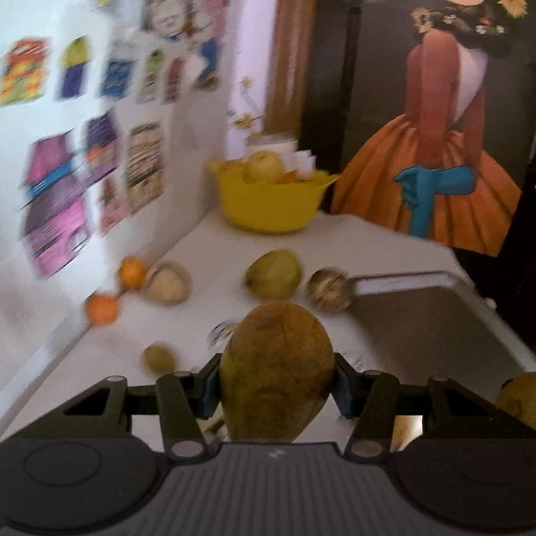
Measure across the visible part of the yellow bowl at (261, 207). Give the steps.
Actual span ≈ 16.3 cm
Opposite edges: (220, 200), (320, 203)
Span in the image = sqrt((320 - 220)^2 + (203 - 200)^2) = 100 px
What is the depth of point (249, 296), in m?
0.35
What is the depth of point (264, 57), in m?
0.48
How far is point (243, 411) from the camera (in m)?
0.11
